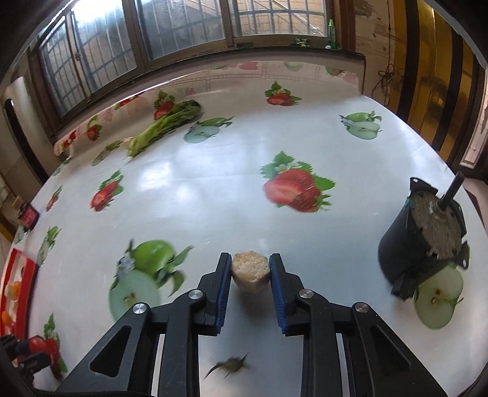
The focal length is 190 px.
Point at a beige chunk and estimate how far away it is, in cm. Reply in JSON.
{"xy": [250, 270], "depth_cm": 10.8}
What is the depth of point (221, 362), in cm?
9.3
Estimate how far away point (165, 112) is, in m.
0.366
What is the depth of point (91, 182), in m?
0.258
